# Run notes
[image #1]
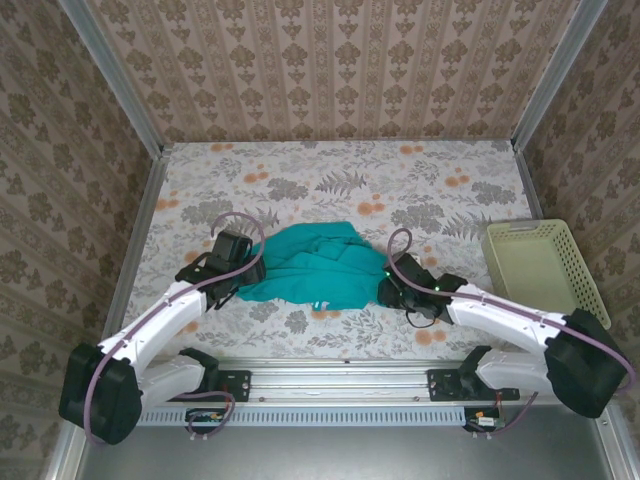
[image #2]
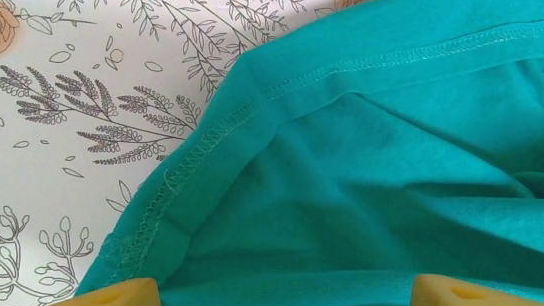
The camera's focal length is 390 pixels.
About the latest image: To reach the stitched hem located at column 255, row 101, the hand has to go left.
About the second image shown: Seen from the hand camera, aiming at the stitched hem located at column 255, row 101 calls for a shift up.
